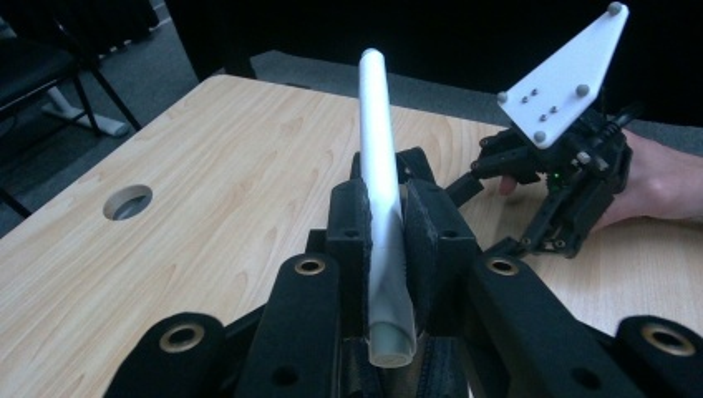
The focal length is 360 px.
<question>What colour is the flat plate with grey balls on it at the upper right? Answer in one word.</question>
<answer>White</answer>
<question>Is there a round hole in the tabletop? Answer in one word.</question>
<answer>Yes</answer>
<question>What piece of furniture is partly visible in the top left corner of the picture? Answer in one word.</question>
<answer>Chair</answer>
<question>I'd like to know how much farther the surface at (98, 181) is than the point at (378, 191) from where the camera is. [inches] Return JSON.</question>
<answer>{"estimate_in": 10.9}</answer>
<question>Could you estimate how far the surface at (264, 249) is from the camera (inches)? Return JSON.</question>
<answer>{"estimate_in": 12.7}</answer>
